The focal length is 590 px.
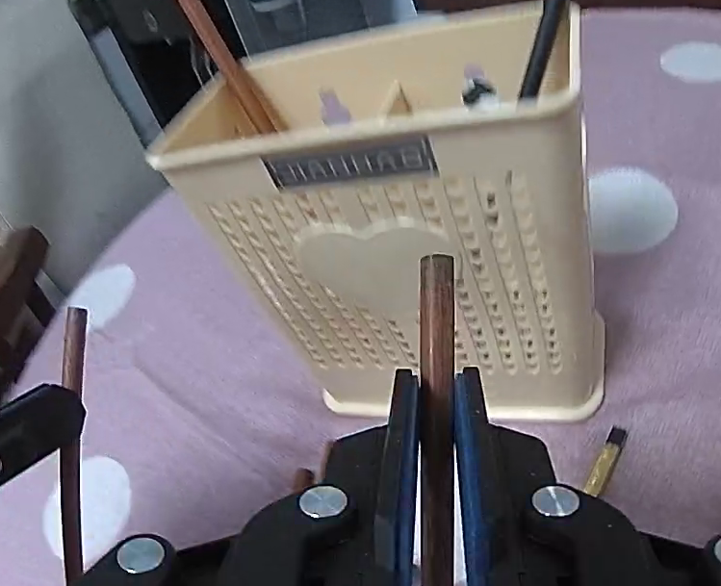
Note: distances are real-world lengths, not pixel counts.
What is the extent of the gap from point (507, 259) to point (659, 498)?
0.117m

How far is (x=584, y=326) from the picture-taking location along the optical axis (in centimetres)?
20.1

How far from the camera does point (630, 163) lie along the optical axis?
33.3 centimetres

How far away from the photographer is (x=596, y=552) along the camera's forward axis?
68 millimetres

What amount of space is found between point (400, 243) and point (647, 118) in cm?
27.2

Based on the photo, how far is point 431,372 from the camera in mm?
123

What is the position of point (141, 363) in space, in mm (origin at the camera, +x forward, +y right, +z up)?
(367, -144, -47)

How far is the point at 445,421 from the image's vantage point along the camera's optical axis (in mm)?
118

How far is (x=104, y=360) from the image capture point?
0.384 m

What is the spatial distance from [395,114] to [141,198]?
3.133 feet

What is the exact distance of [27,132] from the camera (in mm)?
860

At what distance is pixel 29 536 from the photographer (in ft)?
0.968

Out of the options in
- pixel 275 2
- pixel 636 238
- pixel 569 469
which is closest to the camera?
pixel 569 469

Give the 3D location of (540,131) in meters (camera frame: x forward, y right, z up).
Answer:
(0.138, 0.044, 0.040)

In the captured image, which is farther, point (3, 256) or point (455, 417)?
point (3, 256)

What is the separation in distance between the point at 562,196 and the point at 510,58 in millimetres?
67

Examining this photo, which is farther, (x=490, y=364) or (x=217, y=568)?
(x=490, y=364)

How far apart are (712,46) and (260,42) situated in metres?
0.590

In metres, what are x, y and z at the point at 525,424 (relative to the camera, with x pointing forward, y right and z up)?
(0.244, 0.069, -0.058)

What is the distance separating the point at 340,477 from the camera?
0.301 feet

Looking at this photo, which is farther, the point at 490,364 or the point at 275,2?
the point at 275,2

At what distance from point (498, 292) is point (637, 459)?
98 millimetres

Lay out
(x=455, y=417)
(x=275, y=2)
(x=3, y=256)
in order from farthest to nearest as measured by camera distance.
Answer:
(x=275, y=2), (x=3, y=256), (x=455, y=417)
